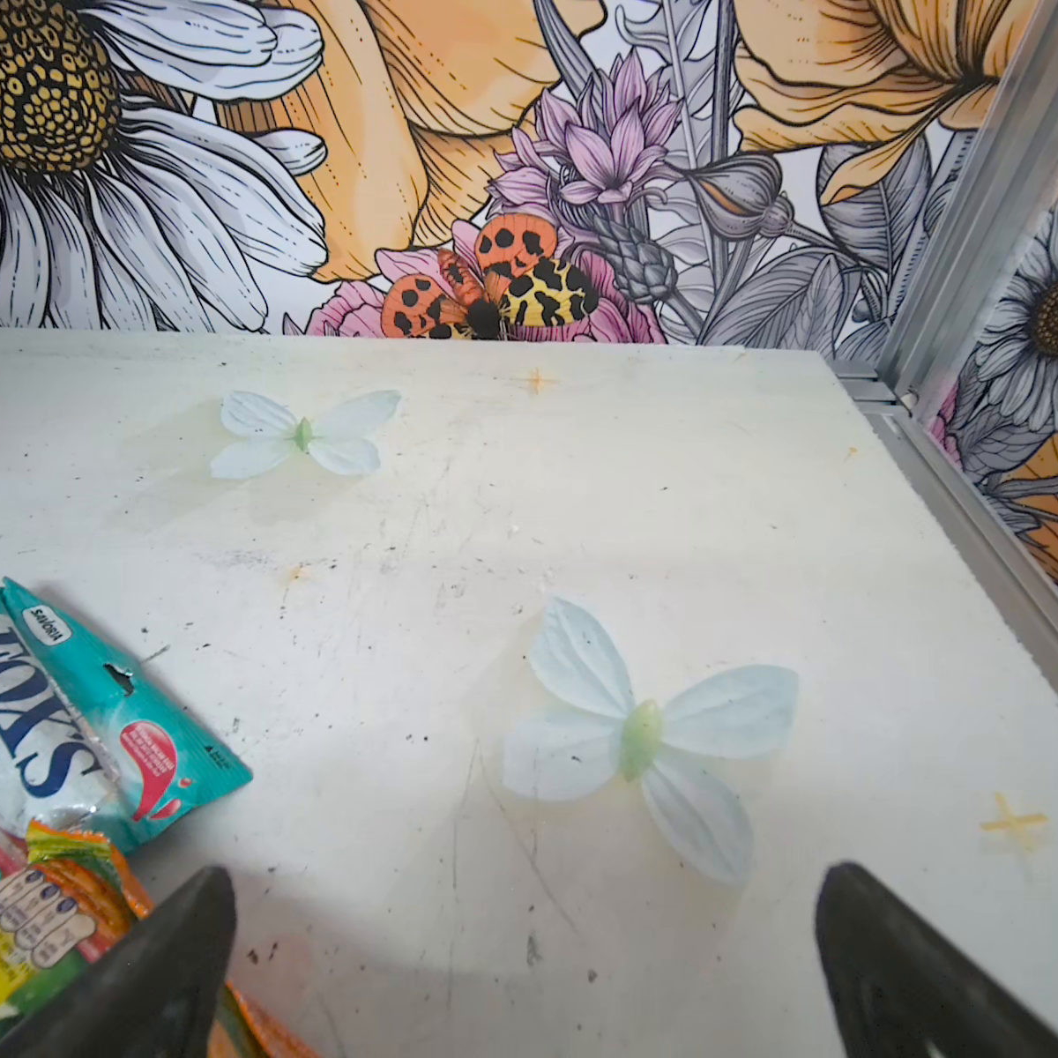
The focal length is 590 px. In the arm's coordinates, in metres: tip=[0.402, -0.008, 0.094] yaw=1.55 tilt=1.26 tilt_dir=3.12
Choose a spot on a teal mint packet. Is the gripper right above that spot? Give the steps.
Teal mint packet: pixel (0, 724)
Spot straight below the gripper: (515, 1023)
Gap right in the image ≈ -0.157 m
Gap up in the image ≈ 0.066 m
Image right, in the arm's axes = (cos(yaw), sin(yaw)) = (cos(1.55), sin(1.55)) = (0.021, 1.000)
Image up, in the arm's axes = (-sin(yaw), cos(yaw)) = (-1.000, 0.021)
Move = gap right * image right + gap up * image up = -0.157 * (0.021, 1.000) + 0.066 * (-1.000, 0.021) = (-0.069, -0.156) m
New position = tip + move = (0.402, -0.008) + (-0.069, -0.156) = (0.333, -0.164) m
Length of the move = sqrt((-0.069)^2 + (-0.156)^2) = 0.171 m
Lined up (within 0.02 m)? 0.171 >= 0.02, so no
